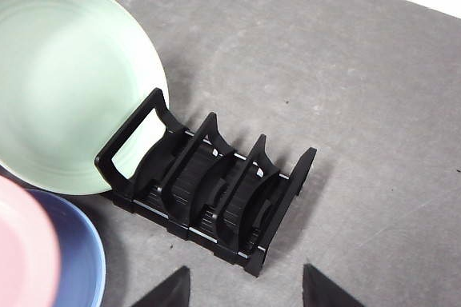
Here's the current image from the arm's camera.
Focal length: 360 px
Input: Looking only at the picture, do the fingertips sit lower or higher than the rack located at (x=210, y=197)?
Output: lower
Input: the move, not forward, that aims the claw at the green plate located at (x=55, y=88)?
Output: 0.184 metres to the left, 0.038 metres up
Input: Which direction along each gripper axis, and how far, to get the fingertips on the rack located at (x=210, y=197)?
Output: 0.038 metres to the left, 0.075 metres down, 0.256 metres forward
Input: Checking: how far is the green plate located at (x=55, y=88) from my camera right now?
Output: 0.351 metres
